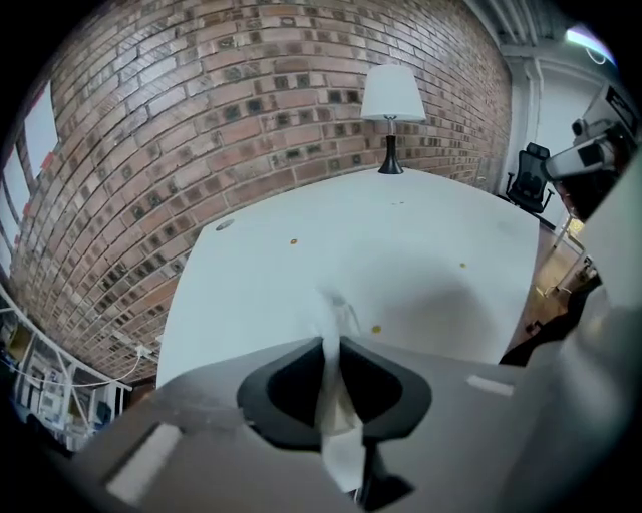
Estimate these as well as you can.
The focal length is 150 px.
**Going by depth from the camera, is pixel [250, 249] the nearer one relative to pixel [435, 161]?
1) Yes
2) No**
1

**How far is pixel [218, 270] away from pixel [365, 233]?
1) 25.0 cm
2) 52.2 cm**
1

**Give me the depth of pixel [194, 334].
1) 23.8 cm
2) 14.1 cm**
2

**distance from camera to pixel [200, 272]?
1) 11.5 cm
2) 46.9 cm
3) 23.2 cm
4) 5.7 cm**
3

